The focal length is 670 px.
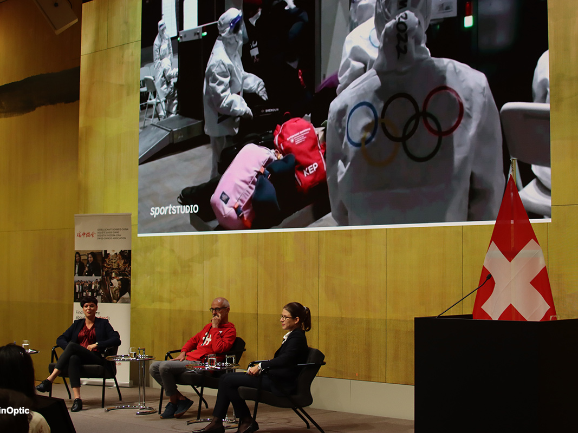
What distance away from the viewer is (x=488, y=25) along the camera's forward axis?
5528 mm

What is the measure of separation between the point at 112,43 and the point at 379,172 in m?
4.10

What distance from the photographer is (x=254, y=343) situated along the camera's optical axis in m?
6.82

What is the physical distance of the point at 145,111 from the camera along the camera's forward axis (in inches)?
309

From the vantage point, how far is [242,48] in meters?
7.11

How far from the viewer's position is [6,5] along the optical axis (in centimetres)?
1031

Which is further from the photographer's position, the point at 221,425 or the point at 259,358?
the point at 259,358

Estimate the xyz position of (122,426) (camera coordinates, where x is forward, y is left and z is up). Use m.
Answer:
(5.67, 1.41, -1.78)

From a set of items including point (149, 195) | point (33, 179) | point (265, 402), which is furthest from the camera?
point (33, 179)

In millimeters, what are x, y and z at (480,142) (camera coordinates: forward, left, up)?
(5540, -1576, 614)

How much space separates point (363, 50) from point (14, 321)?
6.71 meters

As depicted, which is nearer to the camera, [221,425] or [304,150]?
[221,425]

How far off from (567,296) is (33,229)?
24.5ft

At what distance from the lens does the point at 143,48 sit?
793 centimetres

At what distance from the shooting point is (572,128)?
5148mm

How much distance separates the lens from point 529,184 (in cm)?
529

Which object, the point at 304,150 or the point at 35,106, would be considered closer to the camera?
the point at 304,150

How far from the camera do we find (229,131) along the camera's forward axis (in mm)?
7133

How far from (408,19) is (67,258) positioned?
5.87 meters

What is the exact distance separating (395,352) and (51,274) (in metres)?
5.63

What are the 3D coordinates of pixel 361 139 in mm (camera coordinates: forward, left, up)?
(6179, -663, 705)

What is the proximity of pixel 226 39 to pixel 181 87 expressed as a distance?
0.76 metres

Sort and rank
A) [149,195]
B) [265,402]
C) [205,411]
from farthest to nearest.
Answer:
[149,195]
[205,411]
[265,402]
